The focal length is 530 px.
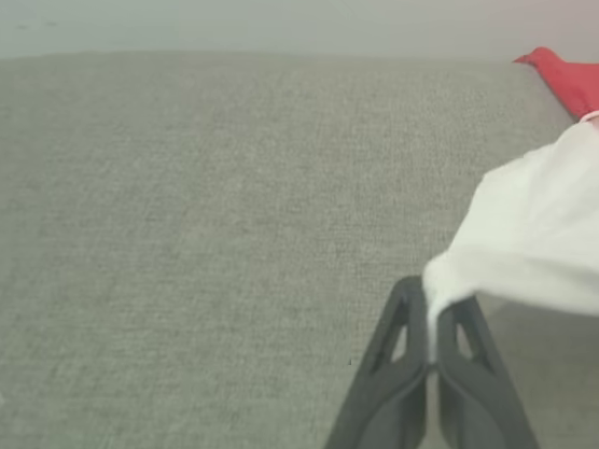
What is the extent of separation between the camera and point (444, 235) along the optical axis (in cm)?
20.4

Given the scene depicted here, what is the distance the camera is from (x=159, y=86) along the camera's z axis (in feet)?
1.11

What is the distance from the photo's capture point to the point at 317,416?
0.16 metres

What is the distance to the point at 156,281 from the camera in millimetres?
209

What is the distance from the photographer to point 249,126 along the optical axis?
0.28 m

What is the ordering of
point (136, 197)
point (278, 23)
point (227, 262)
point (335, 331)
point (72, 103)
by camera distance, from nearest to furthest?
point (335, 331)
point (227, 262)
point (136, 197)
point (72, 103)
point (278, 23)

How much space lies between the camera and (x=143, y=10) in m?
0.56

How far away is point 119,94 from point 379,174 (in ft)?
0.56

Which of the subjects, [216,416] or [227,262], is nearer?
[216,416]

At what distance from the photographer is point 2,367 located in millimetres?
192

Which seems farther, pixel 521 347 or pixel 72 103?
pixel 72 103

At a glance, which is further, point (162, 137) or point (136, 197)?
point (162, 137)

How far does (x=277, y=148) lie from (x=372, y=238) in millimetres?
81

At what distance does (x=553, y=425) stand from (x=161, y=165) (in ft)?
0.66

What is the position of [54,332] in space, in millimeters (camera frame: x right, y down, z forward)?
(-79, 36, 199)

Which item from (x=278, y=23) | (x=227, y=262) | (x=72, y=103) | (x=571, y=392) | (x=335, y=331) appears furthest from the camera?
(x=278, y=23)

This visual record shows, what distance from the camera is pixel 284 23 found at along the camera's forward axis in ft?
1.77

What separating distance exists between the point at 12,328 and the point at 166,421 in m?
0.07

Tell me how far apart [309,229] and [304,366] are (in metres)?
0.06

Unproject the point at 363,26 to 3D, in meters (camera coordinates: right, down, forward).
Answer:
(0.061, -0.193, 0.526)

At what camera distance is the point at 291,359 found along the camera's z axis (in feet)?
0.57

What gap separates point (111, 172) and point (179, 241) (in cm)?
6.4

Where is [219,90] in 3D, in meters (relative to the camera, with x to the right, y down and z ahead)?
(-0.043, -0.075, 0.325)
